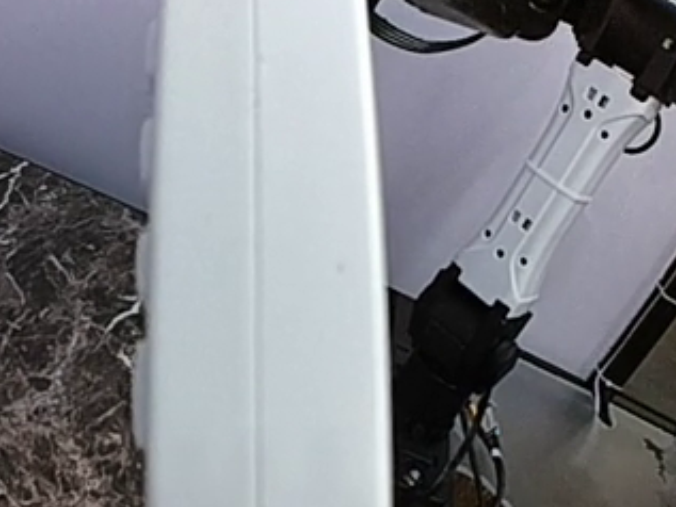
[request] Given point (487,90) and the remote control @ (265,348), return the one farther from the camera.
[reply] Point (487,90).
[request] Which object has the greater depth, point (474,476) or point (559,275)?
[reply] Point (559,275), I'd say.
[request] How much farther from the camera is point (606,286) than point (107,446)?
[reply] Just about 33.8 cm.
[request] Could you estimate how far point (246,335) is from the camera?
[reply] Depth: 5.6 cm.
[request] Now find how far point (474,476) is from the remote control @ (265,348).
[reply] 58.6 cm
